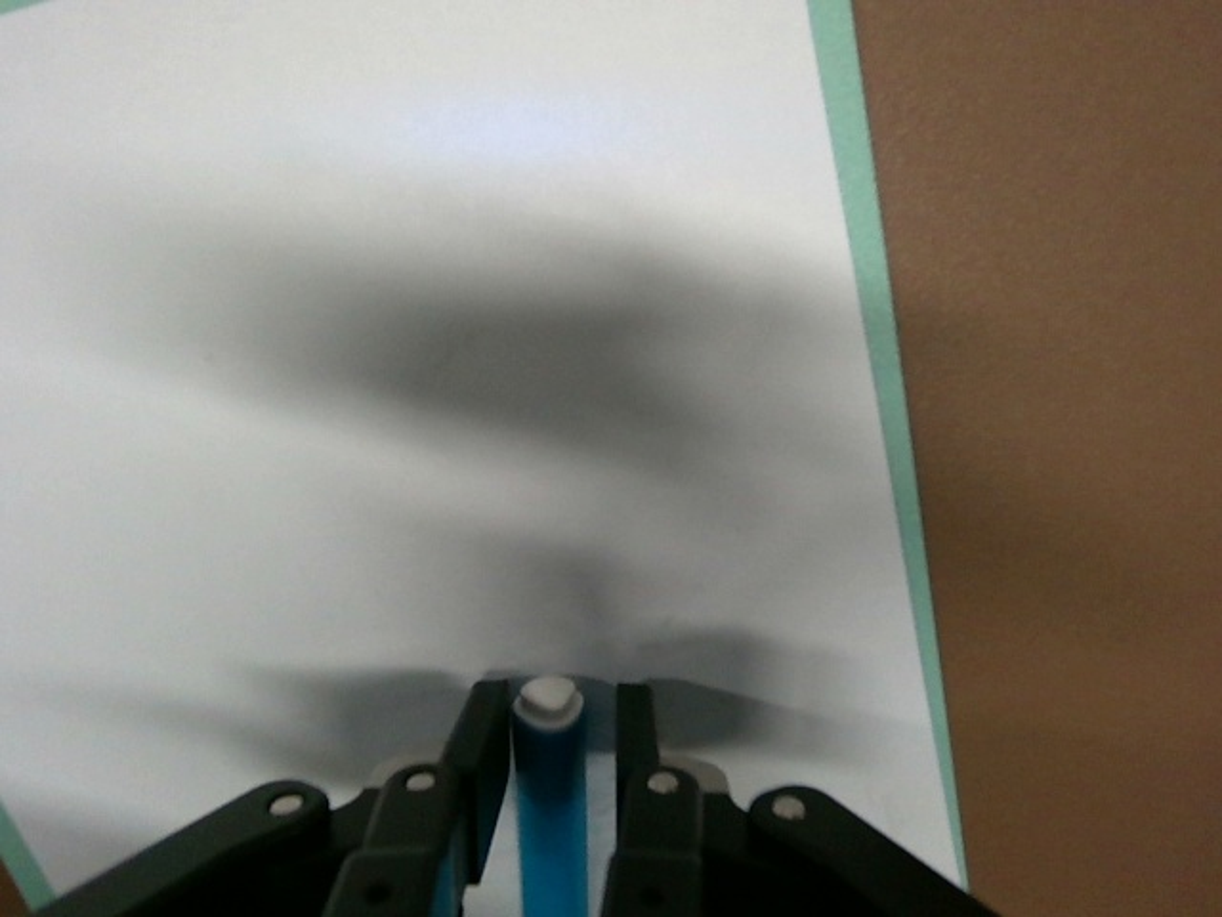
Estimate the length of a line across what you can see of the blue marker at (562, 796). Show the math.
True span ≈ 1.4 cm
Opposite edges: (519, 797), (586, 796)
Span in pixels = sqrt((586 - 519)^2 + (797 - 796)^2) = 67 px
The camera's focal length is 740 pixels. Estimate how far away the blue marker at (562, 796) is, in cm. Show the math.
Distance from the camera = focal length * true span / span in pixels = 740 * 1.4 / 67 = 15.5 cm
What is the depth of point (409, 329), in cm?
14.4
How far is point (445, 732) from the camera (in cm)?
16.7
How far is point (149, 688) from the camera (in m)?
0.162
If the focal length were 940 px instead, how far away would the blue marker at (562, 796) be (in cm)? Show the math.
Distance from the camera = focal length * true span / span in pixels = 940 * 1.4 / 67 = 19.6 cm
